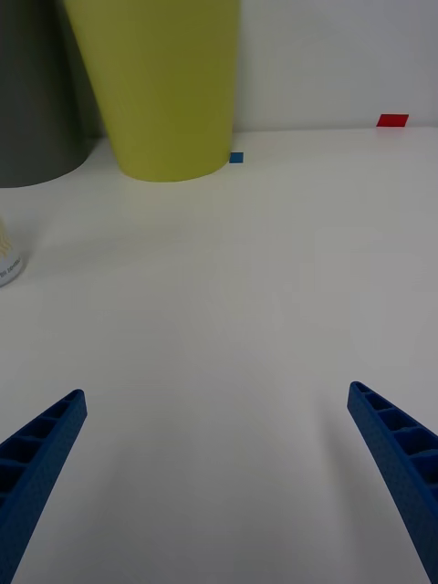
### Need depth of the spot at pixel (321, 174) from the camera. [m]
0.447 m

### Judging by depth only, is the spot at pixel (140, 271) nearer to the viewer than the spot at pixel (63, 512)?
No

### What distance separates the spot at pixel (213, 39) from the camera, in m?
0.356 m

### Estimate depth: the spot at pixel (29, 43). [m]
0.376 m

